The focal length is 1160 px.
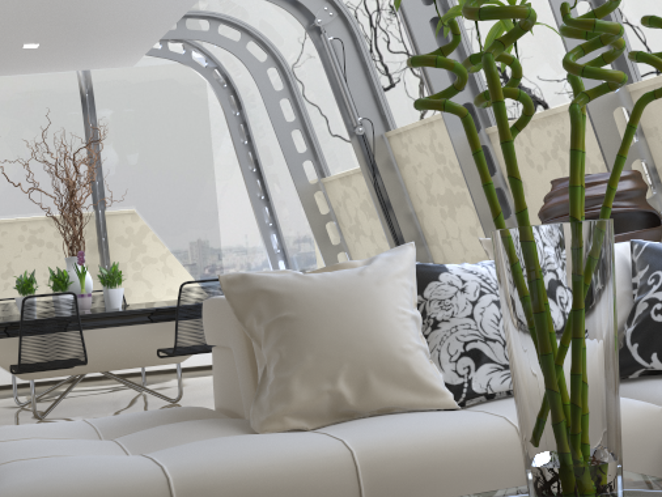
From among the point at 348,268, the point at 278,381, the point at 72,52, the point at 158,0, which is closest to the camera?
the point at 278,381

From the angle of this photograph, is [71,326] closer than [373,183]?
Yes

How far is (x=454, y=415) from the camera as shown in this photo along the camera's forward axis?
310 cm

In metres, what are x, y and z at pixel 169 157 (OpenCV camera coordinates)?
(-1.67, -0.94, 11.94)

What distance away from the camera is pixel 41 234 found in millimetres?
11881

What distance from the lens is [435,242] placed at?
890 centimetres

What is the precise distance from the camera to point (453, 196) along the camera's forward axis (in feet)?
27.4

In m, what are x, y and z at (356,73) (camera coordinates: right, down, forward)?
(0.19, -1.34, 8.93)

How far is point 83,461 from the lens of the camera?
2808mm

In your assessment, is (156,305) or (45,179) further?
(45,179)

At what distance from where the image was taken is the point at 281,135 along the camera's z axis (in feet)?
34.1

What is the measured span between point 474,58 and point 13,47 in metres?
7.81

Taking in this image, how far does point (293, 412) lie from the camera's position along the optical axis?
3.17 meters

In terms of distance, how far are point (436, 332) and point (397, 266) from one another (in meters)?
0.23

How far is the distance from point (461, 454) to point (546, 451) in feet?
3.42

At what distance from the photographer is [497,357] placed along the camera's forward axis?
10.9ft

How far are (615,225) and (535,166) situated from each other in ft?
5.53

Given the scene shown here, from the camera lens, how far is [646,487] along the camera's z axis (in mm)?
2262

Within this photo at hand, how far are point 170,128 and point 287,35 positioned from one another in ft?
7.75

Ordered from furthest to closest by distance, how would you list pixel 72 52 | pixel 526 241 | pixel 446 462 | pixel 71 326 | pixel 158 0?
pixel 72 52, pixel 158 0, pixel 71 326, pixel 446 462, pixel 526 241

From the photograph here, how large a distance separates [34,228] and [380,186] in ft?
14.6

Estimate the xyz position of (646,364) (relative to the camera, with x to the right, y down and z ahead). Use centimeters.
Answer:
(94, 34, 345)

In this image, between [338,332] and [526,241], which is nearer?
[526,241]
